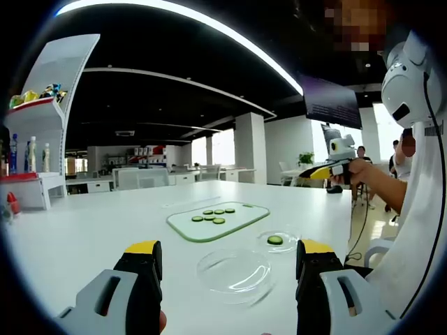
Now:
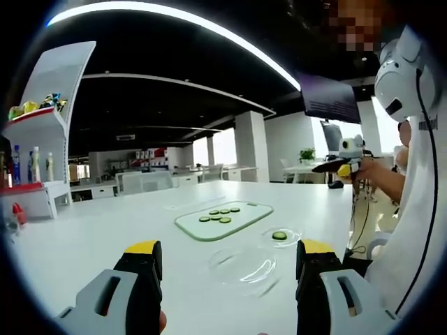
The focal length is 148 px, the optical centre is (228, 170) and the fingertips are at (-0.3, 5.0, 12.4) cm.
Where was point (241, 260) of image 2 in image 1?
[234, 264]
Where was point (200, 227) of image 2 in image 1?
[192, 227]
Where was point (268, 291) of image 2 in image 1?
[261, 300]
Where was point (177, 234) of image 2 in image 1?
[169, 233]
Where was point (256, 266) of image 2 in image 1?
[249, 272]
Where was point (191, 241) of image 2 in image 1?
[182, 242]
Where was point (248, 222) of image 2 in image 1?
[243, 224]
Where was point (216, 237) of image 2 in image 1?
[209, 238]
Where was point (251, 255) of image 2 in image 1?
[244, 260]
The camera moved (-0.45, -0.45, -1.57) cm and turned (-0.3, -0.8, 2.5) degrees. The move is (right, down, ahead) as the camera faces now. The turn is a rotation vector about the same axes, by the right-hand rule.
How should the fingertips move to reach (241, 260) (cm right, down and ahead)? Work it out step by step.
In image 1: (234, 264)
Lens distortion: too large to triangulate
Depth by eye ≈ 21.6 cm
Right of the camera ≈ 2.3 cm
Down from the camera ≈ 15.3 cm
Offset = (right, down, depth) - fingertips = (2.3, 15.3, 21.6) - (-0.3, 5.0, 12.4) = (2.6, 10.3, 9.2) cm
Between the fingers? no
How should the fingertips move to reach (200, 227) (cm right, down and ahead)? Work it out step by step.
In image 1: (192, 227)
Lens distortion: small
Without the rotation = (192, 227) rotated by (0.3, 0.8, -2.5) degrees = (197, 227)
Parallax in x = 197 - 200 = -3 px, too small to triangulate
Depth by eye ≈ 35.6 cm
Right of the camera ≈ -7.0 cm
Down from the camera ≈ 14.8 cm
Offset = (right, down, depth) - fingertips = (-7.0, 14.8, 35.6) - (-0.3, 5.0, 12.4) = (-6.7, 9.8, 23.2) cm
Between the fingers? no
